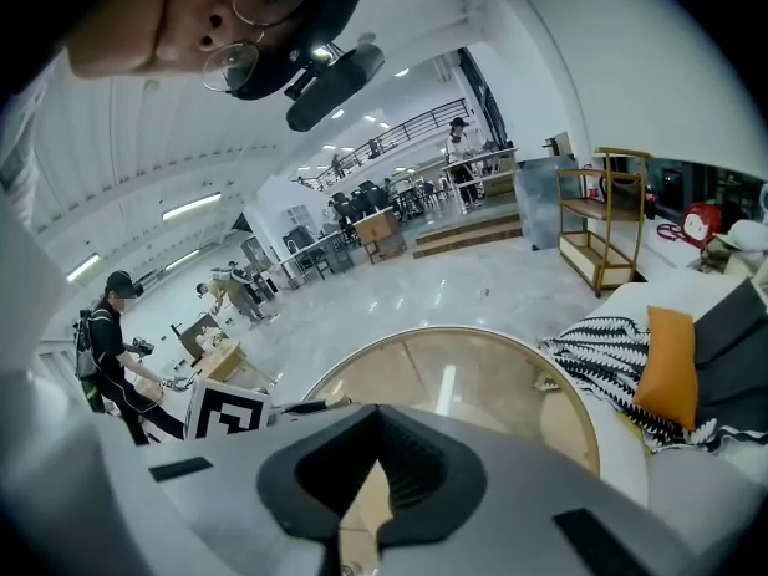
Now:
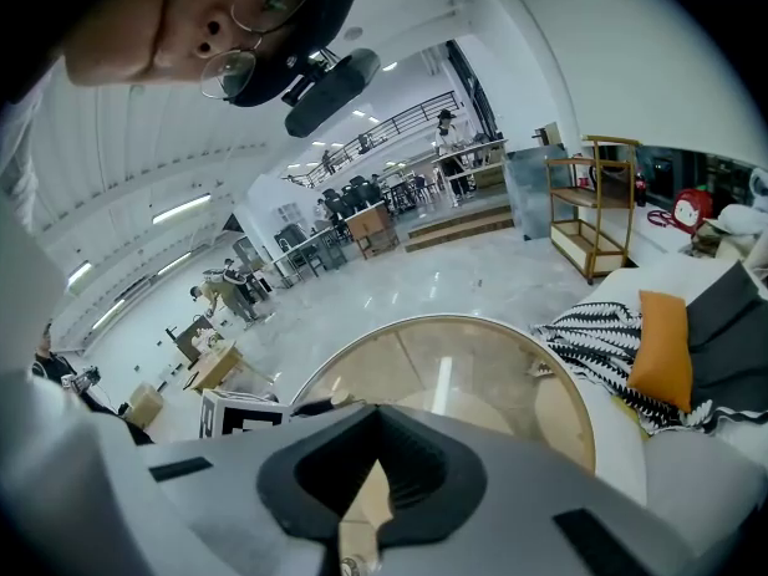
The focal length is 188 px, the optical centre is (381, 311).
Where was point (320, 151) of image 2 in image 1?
[330, 154]
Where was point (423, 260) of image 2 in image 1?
[430, 267]
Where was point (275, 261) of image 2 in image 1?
[282, 262]
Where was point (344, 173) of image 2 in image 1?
[353, 177]
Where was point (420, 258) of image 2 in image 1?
[427, 264]
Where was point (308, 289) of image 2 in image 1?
[314, 291]
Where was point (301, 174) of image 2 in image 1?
[311, 177]
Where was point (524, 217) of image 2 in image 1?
[533, 226]
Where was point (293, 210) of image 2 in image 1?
[302, 213]
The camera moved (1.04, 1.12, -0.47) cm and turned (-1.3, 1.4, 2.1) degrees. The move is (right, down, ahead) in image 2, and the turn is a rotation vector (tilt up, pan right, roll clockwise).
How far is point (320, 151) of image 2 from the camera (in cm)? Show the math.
Same point in image 1: (330, 154)
Lens distortion: too large to triangulate
Depth ≈ 357.0 cm
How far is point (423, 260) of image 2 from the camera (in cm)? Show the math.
Same point in image 1: (430, 267)
Lens distortion: small
With the camera's turn undone = (430, 267) rotated by (1.3, -1.4, -2.1) degrees = (424, 261)
Parallax in x = 424 - 423 = 1 px, too small to triangulate
Depth ≈ 202.1 cm
